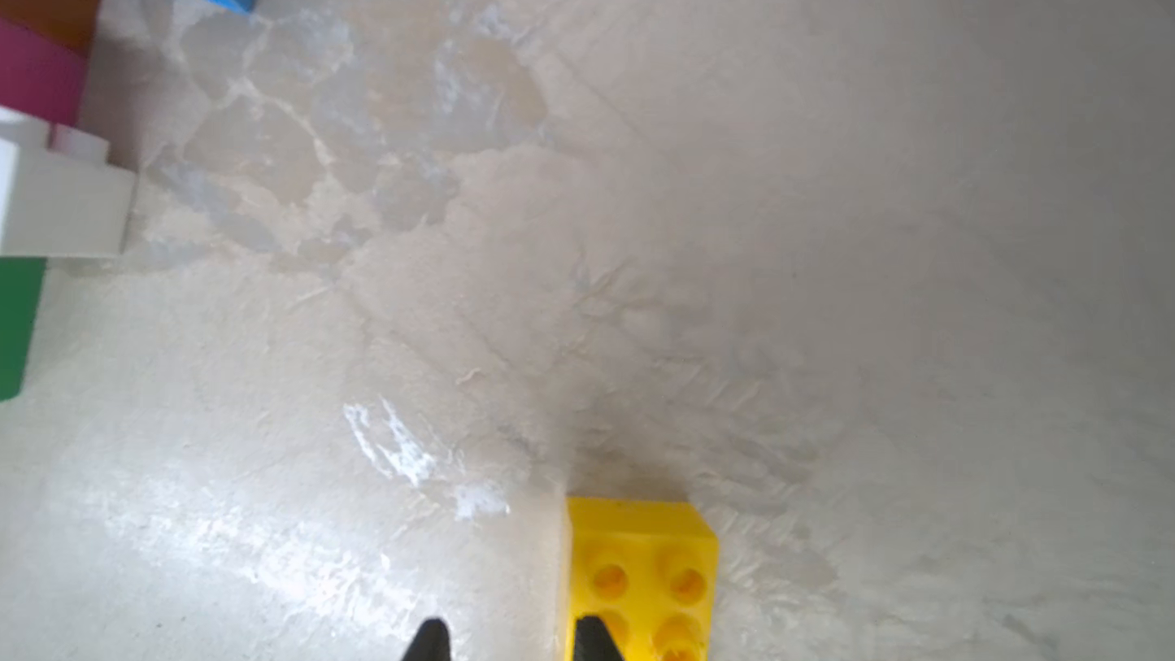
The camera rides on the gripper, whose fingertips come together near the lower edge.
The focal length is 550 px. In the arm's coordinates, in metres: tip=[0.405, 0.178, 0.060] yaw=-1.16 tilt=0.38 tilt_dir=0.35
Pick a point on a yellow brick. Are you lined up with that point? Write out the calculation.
Yellow brick: pixel (663, 562)
Going straight down, the gripper lands at: (510, 546)
Offset right in the picture ≈ 0.033 m
Offset up in the picture ≈ 0.005 m, after correcting for the viewing angle (in raw pixels, the point is below the landing spot)
Picture right, in the arm's axes = (cos(yaw), sin(yaw)) = (cos(-1.16), sin(-1.16)) = (0.399, -0.917)
Picture up, in the arm's axes = (-sin(yaw), cos(yaw)) = (0.917, 0.399)
Move = offset right × picture right + offset up × picture up = 0.033 × (0.399, -0.917) + 0.005 × (0.917, 0.399) = (0.018, -0.028) m
Target = tip + move = (0.405, 0.178) + (0.018, -0.028) = (0.423, 0.150) m
Length of the move = √(0.018² + (-0.028)²) = 0.033 m
Lined up (within 0.02 m)? 0.033 ≥ 0.02, so no
